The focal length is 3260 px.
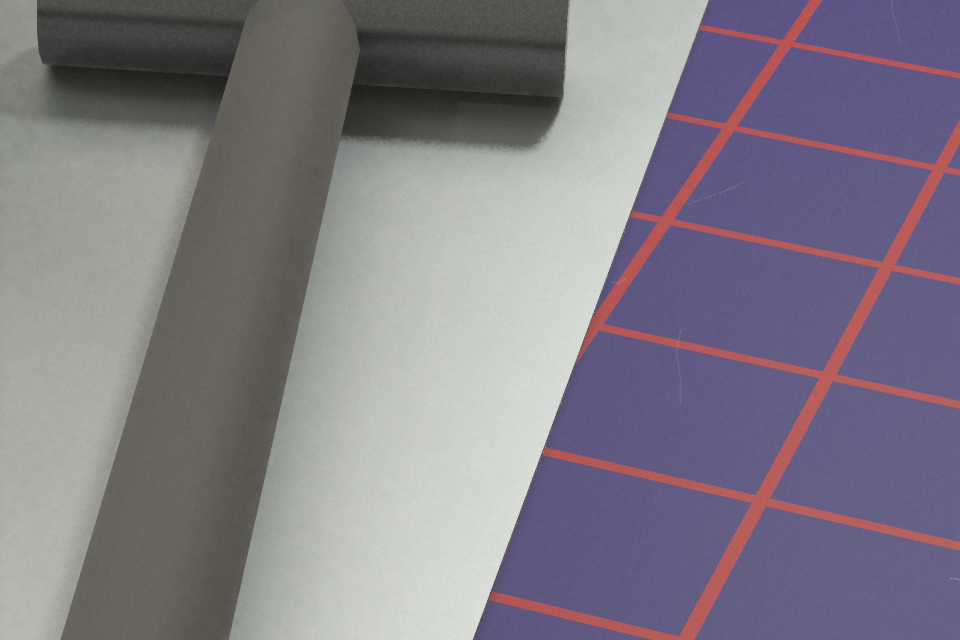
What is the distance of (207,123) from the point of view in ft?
2.205

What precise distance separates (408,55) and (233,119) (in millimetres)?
64

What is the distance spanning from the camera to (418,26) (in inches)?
26.49

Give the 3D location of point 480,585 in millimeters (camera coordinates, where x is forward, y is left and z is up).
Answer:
(532, 0, -43)

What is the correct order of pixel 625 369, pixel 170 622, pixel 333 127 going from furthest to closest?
1. pixel 333 127
2. pixel 625 369
3. pixel 170 622

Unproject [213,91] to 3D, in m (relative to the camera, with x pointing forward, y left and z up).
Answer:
(0.685, 0.056, 0.048)

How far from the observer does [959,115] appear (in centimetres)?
69.2

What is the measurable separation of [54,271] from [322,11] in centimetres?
8.7

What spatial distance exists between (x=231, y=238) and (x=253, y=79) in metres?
0.066

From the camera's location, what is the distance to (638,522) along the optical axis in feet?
1.811

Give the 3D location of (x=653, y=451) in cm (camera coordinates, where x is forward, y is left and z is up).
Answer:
(57.2, -3.0, -2.3)

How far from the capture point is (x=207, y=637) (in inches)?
19.03

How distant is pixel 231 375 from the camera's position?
21.24 inches

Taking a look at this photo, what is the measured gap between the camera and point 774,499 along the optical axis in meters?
0.560

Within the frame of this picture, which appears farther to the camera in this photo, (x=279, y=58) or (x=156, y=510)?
(x=279, y=58)

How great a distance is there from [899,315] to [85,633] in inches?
7.94

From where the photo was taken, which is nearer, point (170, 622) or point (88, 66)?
point (170, 622)

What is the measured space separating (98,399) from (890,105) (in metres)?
0.203

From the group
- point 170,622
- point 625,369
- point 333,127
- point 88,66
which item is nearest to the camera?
point 170,622

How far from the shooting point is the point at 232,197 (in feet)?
1.938

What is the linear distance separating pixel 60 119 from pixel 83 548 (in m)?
0.157

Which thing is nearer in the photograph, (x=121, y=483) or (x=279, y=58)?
(x=121, y=483)

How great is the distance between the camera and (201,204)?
23.41 inches
